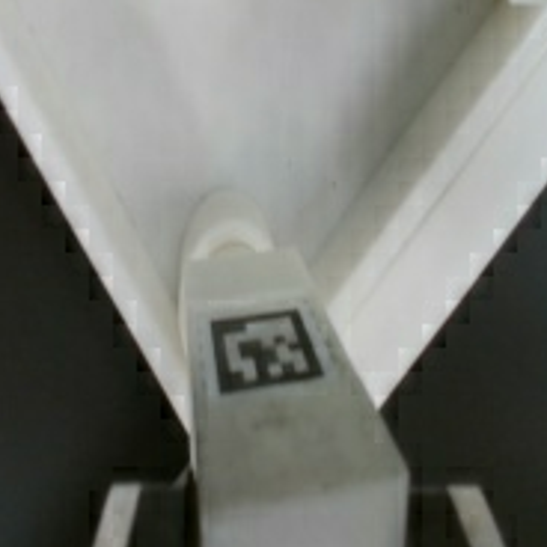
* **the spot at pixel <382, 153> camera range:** 0.17 metres
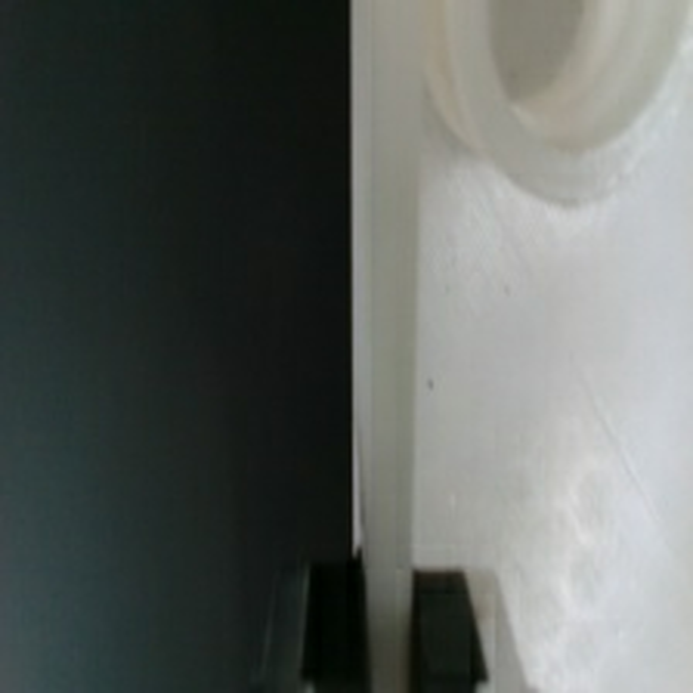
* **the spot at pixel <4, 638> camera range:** 0.12 metres
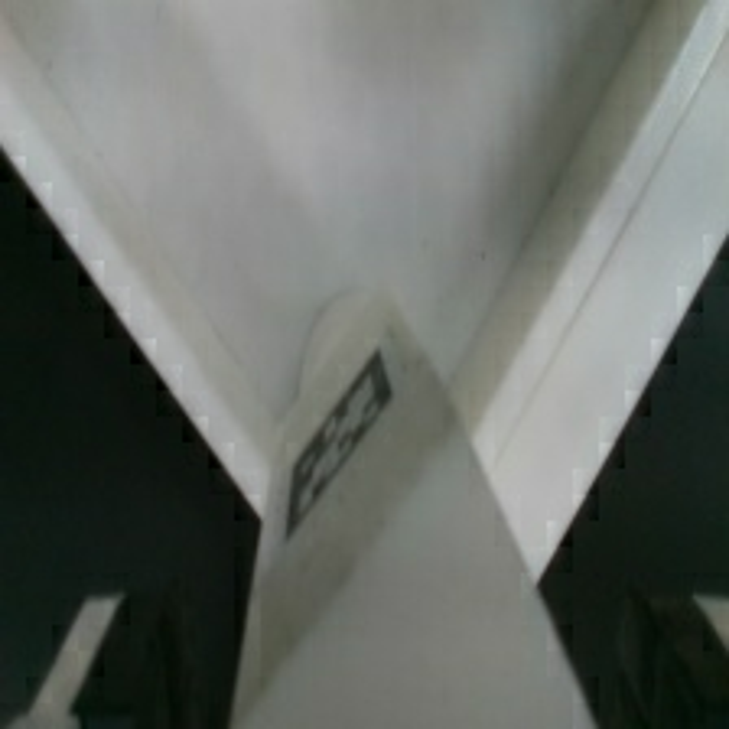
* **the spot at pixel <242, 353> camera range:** 0.14 metres
